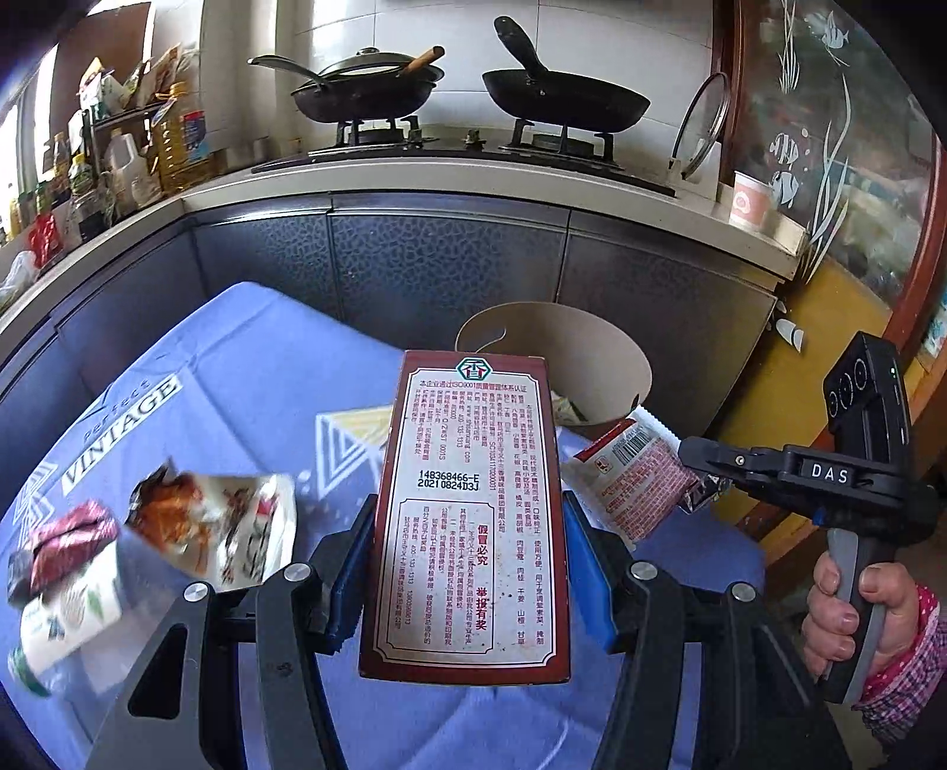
[request] Estimate the dark red carton @ 471,509's real width, not how big it looks in the image. (in centimeters) Return JSON.
[reply] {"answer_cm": 5.5}
[request] Which of the blue cloth @ 254,379 and the brown paper bin @ 592,361 is the camera farther from? Return JSON.
[reply] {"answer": "brown paper bin"}
[request] Using depth, how far is the brown paper bin @ 592,361 from the blue cloth @ 254,379 (centimeters)? Return JSON.
[reply] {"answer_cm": 38.0}
[request] Tell me how far into the scene the dark red carton @ 471,509 sits, measured from the camera. (in centimeters) Return JSON.
[reply] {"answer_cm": 10.4}
